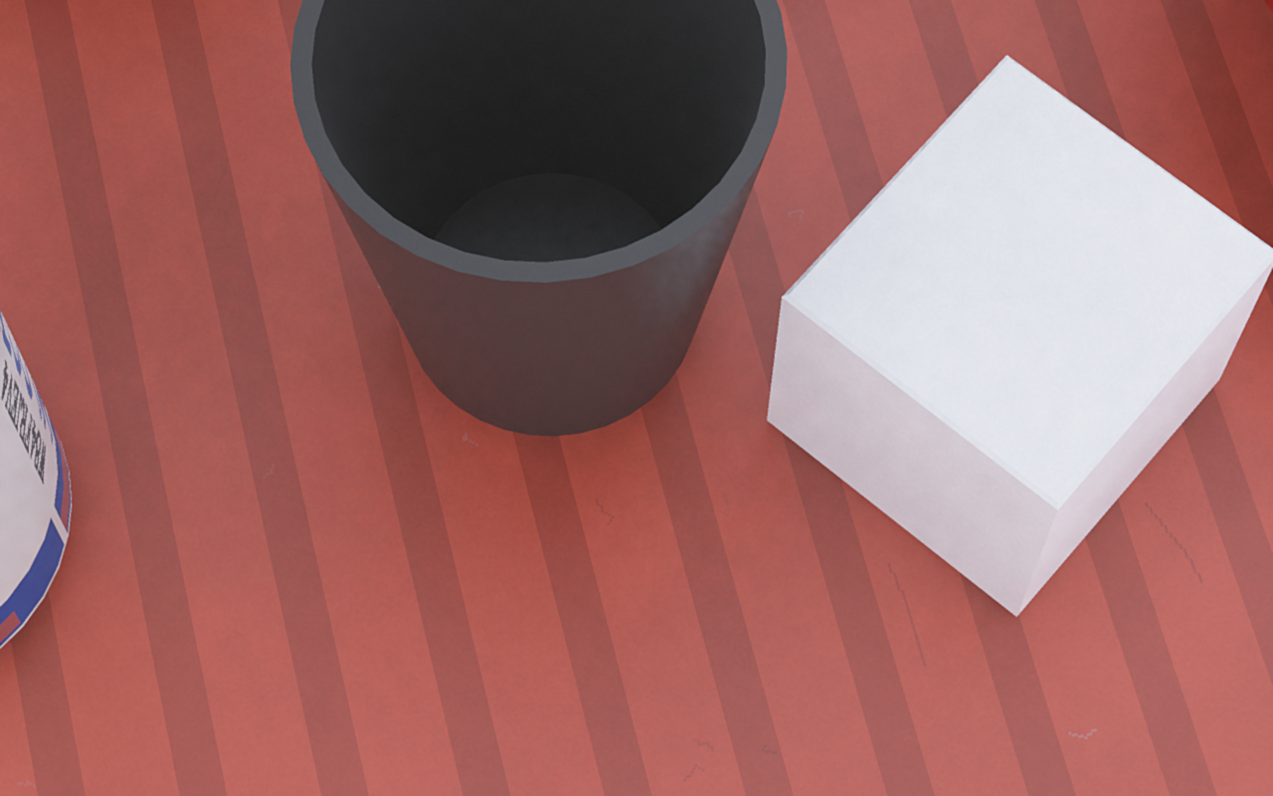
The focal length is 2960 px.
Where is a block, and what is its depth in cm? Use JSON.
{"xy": [1011, 331], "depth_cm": 43.1}
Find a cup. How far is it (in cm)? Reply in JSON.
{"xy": [542, 182], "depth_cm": 49.0}
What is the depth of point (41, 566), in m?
0.452
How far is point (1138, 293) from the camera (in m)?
0.433
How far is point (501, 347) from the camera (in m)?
0.430
